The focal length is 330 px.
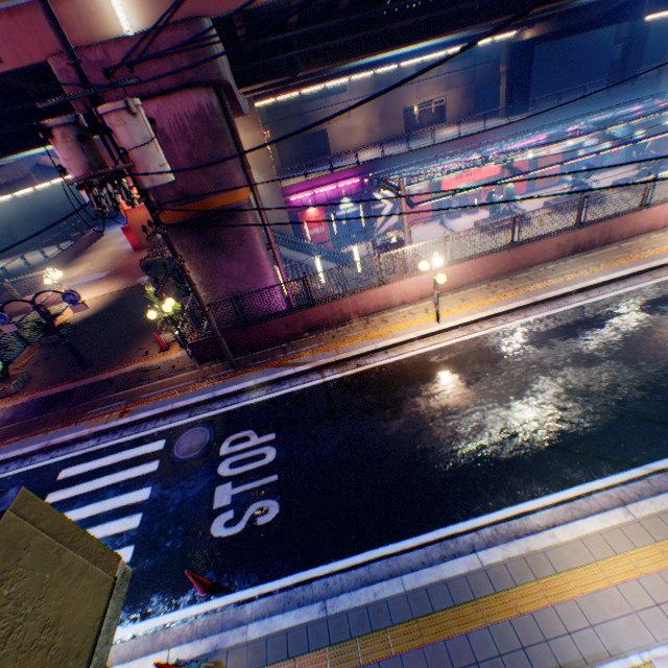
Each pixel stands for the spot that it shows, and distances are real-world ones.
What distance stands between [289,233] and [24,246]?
108 feet

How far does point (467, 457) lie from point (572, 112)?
39572 mm

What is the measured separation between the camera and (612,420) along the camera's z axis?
7.44m

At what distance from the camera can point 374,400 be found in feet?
31.0

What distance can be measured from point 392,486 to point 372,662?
2886 millimetres

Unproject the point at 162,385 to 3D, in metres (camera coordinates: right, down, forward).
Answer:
(-6.14, 1.85, 11.94)

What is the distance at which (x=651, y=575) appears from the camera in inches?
201

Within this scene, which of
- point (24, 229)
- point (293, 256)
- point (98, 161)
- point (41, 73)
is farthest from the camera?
point (24, 229)

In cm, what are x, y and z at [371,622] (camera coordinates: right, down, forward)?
(60, 466, 539)

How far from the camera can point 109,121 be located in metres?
6.86

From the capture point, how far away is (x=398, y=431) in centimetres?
844

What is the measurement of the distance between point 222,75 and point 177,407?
32.6 ft

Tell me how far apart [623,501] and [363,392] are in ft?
19.4

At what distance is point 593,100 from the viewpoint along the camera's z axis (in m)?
31.7

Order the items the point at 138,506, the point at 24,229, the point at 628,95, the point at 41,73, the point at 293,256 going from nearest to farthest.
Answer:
the point at 138,506, the point at 41,73, the point at 293,256, the point at 628,95, the point at 24,229

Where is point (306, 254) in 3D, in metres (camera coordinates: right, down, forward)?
(-2.16, -6.25, 26.14)

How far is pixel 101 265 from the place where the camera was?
26.6 m

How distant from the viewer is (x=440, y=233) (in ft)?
106

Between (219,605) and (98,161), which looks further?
(98,161)

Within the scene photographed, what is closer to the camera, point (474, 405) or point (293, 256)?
point (474, 405)

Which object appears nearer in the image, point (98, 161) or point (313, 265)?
point (98, 161)

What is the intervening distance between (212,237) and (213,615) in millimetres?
10347

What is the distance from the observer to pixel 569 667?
455 centimetres
